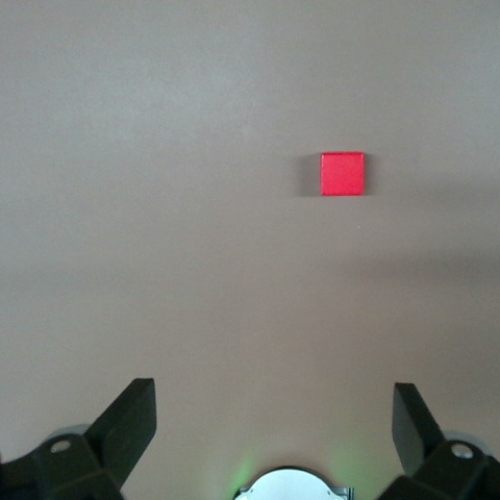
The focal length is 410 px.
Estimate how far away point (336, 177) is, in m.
0.475
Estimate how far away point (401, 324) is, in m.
0.571
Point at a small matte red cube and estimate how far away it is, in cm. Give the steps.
Pixel: (342, 169)
Edges: (342, 152), (342, 195)
Apparent size = 195 - 152 = 43 px
Actual size ≈ 4.9 cm
Distance = focal length · actual size / apparent size = 410 · 4.9 / 43 = 46.7 cm
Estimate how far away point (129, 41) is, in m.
0.492
